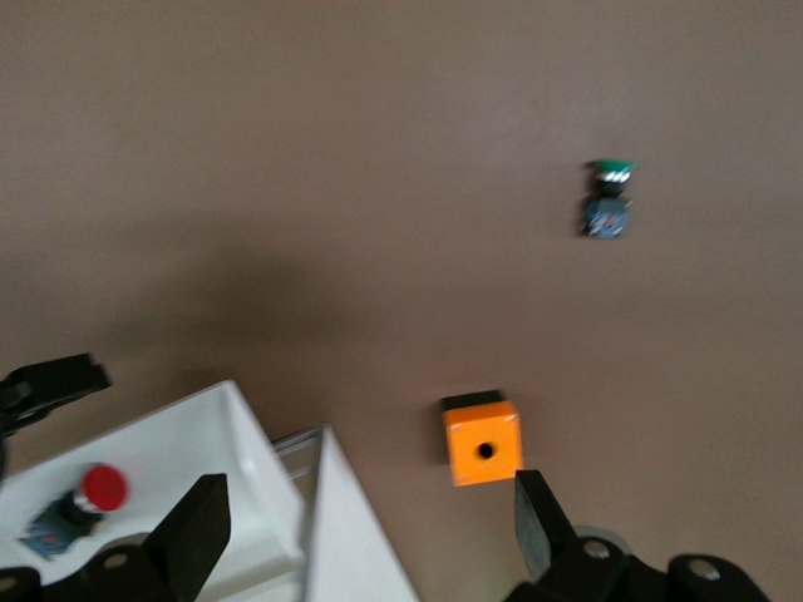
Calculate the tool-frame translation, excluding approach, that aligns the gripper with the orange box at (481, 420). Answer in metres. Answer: The in-plane displacement from the gripper axis to the orange box at (481, 420) amounts to 0.095 meters to the right and 0.105 meters down.
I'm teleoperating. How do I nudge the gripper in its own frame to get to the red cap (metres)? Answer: The hand-frame displacement from the fingertips to the red cap is 0.228 meters to the left, 0.113 meters down and 0.214 meters forward.
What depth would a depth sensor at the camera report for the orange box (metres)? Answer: The orange box appears at a camera distance of 0.514 meters.
